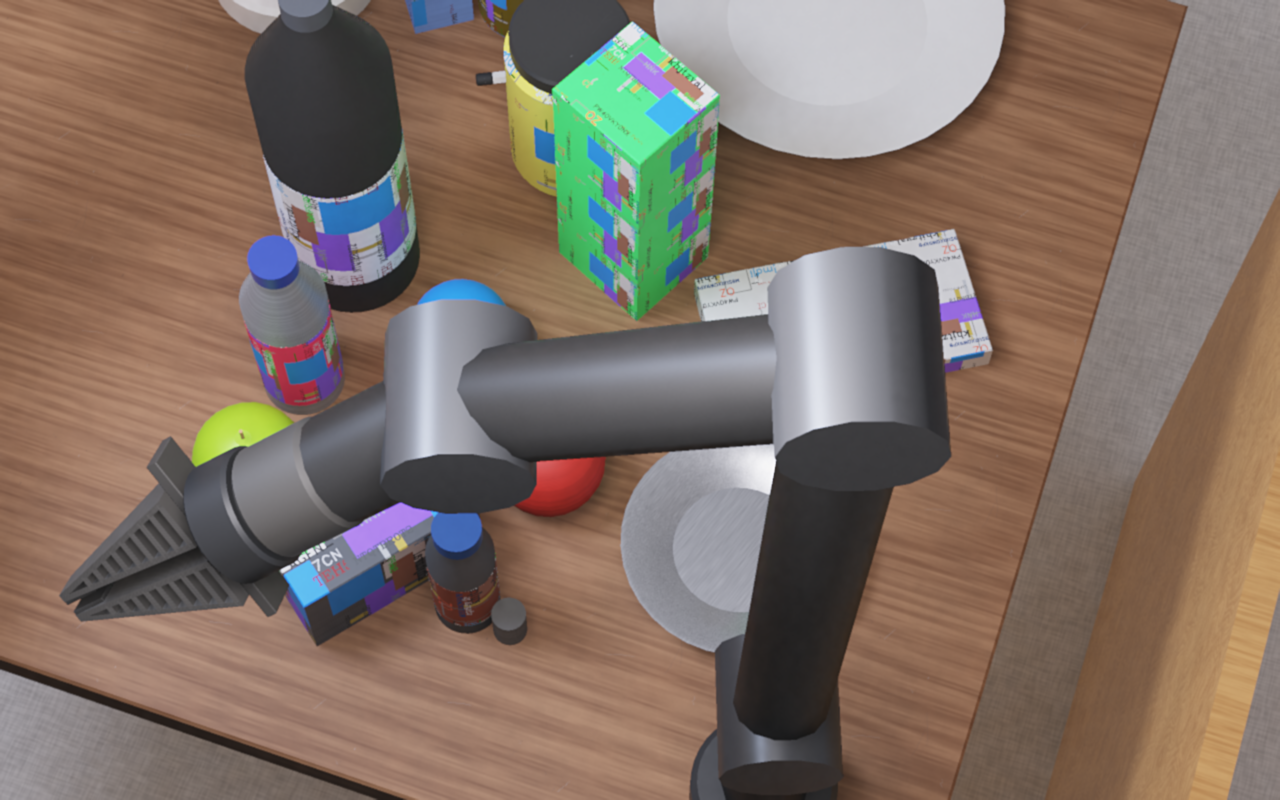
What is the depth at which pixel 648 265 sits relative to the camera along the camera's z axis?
159.7cm

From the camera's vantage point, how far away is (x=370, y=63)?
144.3cm

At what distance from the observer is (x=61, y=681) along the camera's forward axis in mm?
1549

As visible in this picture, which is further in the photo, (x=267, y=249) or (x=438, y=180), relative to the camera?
(x=438, y=180)

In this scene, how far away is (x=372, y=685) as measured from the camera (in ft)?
5.071

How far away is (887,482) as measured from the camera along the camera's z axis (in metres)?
0.971

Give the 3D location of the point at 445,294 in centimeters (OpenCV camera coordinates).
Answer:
(-12.6, -6.8, 159.1)

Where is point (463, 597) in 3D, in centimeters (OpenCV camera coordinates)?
(-10.8, 12.1, 150.0)

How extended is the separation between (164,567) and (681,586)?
19.03 inches

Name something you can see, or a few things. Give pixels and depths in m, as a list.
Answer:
- cylinder (509, 621): 1.535 m

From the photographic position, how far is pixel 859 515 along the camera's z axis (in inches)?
40.76

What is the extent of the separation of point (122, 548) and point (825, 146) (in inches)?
27.83

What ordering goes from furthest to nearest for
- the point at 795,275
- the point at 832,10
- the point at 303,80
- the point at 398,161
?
the point at 832,10 → the point at 398,161 → the point at 303,80 → the point at 795,275

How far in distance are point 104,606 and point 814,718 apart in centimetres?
37.8

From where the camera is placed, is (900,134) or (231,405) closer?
(231,405)

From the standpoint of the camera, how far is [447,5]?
68.09 inches

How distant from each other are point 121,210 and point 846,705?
0.600 meters

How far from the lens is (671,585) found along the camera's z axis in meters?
1.567
